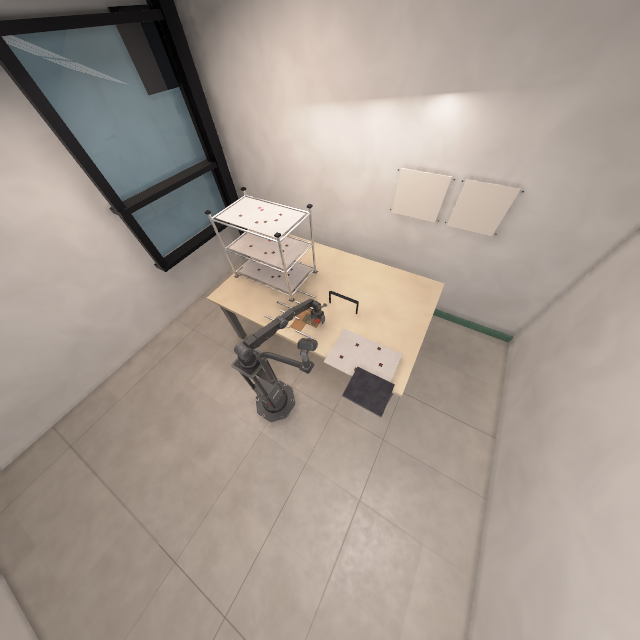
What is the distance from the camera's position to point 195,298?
3212 mm

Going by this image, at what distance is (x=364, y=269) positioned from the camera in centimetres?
235.0

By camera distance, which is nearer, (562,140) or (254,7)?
(562,140)

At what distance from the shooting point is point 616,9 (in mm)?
1062

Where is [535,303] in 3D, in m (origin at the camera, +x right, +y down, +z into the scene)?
(2.016, -0.154, 2.193)

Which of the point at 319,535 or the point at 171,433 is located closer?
the point at 319,535

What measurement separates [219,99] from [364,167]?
1.64m

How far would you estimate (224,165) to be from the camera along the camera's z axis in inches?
103.59

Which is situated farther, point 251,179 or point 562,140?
point 251,179

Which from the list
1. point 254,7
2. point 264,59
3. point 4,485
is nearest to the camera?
point 254,7

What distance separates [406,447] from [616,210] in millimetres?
2224

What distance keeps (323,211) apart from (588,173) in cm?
205.0

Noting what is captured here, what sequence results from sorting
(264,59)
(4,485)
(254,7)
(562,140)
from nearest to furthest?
(562,140) → (254,7) → (264,59) → (4,485)

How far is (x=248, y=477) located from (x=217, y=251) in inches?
107.02

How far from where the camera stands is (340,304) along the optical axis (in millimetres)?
2097

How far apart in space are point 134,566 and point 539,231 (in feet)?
12.79

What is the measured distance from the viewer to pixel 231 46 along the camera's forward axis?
194.5 centimetres

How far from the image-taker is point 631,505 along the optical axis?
3.084 ft

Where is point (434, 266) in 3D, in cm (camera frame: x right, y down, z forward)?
(119.6, -55.9, 244.8)

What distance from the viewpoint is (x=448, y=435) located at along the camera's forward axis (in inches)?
82.63

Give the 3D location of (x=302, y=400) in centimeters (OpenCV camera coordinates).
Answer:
(-17.5, 80.6, 234.6)

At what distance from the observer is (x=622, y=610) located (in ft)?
2.75

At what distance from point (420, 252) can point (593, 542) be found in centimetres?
217.5
